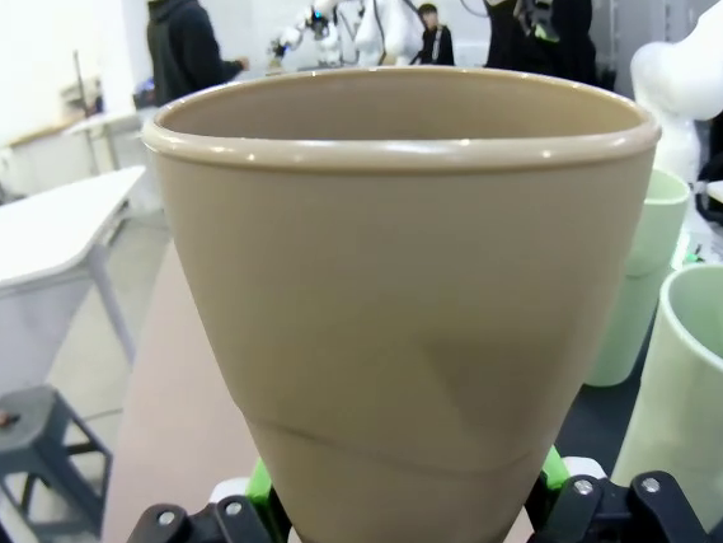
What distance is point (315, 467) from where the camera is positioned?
0.251 ft

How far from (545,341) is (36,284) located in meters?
0.94

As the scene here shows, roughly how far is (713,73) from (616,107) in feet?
2.09

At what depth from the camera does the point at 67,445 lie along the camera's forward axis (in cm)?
124.1

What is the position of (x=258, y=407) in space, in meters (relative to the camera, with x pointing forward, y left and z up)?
(0.074, 0.017, -0.023)

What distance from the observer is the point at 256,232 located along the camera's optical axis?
0.170 feet

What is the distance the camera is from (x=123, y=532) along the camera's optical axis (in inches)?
9.60

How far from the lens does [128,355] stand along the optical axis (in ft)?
3.46

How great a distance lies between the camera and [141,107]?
260.2 cm

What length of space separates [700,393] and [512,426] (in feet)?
0.35

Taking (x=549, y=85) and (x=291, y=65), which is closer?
(x=549, y=85)

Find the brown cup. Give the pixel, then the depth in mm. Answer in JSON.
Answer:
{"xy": [404, 290], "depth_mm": 52}

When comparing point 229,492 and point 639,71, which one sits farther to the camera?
point 639,71

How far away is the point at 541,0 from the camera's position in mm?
550

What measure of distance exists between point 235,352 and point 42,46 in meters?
4.65

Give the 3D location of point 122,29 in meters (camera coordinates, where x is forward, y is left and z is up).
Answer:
(2.941, 1.878, 1.879)

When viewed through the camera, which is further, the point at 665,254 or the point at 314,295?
the point at 665,254

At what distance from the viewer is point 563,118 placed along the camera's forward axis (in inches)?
3.53
